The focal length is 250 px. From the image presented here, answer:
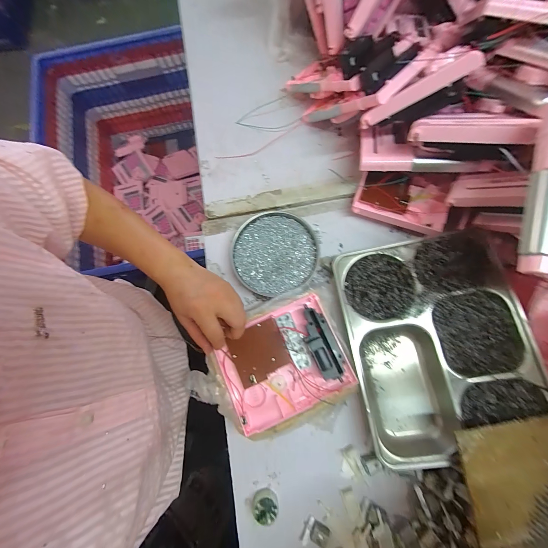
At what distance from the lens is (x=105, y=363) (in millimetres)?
249

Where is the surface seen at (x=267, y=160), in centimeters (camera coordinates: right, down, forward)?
(-1.1, -20.1, 44.3)

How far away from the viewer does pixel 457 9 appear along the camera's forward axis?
0.386 metres

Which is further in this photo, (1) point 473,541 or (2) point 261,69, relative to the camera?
(2) point 261,69

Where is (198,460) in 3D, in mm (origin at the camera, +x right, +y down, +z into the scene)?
(-257, 641, 856)

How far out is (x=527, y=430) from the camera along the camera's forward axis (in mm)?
280

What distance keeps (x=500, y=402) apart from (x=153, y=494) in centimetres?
40.8

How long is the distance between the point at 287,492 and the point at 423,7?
844 millimetres

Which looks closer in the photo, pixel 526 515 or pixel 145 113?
pixel 526 515

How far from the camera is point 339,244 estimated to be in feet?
1.359

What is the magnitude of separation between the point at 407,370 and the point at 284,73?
22.31 inches

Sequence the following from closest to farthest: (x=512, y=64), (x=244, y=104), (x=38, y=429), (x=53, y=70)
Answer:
(x=38, y=429) < (x=512, y=64) < (x=244, y=104) < (x=53, y=70)

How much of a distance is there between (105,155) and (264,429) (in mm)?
1391

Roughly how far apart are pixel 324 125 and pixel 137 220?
1.182ft

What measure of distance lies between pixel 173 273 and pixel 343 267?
0.241 m

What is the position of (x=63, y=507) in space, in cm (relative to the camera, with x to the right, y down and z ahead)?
(-15.1, 16.8, 18.0)

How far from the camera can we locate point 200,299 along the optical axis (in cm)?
31.1

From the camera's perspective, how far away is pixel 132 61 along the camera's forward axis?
2.995 feet

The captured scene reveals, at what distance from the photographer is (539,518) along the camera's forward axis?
0.879 feet

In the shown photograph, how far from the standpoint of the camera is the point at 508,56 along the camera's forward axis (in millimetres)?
304

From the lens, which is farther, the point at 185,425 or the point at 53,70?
the point at 53,70

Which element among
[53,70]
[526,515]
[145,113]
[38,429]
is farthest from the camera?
[145,113]

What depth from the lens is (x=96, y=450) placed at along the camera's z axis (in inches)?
8.48
